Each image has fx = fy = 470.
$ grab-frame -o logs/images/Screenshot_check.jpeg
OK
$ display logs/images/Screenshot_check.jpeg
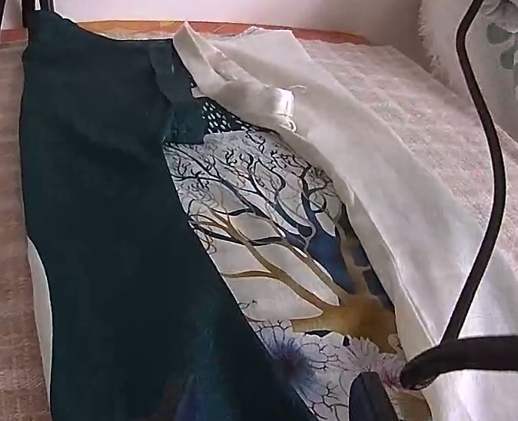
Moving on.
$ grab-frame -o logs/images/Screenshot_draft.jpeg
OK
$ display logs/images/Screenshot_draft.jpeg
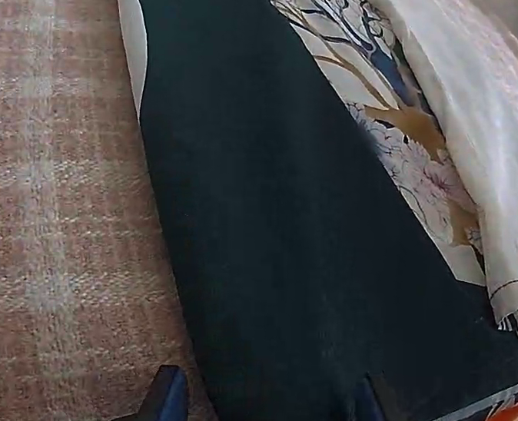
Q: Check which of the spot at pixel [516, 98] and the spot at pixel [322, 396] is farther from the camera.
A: spot at pixel [516, 98]
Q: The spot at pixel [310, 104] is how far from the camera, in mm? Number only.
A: 196
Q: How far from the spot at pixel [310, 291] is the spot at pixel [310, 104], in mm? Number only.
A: 87
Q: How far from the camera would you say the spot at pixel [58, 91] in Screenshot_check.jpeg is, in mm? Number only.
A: 351
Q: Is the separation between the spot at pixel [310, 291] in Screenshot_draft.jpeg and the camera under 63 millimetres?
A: No.
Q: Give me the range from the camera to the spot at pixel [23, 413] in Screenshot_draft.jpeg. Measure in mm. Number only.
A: 99
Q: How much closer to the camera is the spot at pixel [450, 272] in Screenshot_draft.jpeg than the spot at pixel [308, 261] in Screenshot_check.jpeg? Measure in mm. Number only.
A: 80
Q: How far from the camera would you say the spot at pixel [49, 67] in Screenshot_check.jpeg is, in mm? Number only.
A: 386
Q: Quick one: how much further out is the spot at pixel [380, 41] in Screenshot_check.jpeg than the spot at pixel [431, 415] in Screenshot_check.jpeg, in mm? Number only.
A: 562
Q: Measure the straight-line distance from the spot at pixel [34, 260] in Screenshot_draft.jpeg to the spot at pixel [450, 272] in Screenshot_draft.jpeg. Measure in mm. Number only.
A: 146
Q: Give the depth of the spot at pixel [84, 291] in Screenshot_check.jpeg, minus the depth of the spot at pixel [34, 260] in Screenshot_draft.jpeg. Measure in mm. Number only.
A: 82
